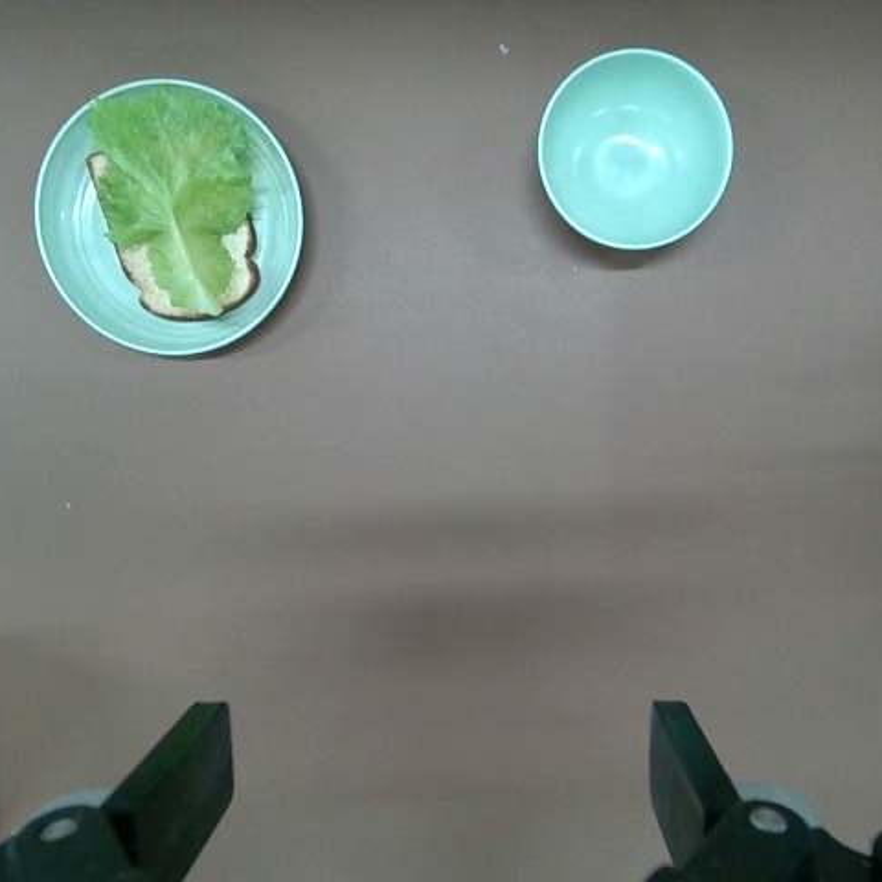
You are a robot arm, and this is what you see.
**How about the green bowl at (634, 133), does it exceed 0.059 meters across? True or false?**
true

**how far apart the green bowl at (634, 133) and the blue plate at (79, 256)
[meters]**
0.432 meters

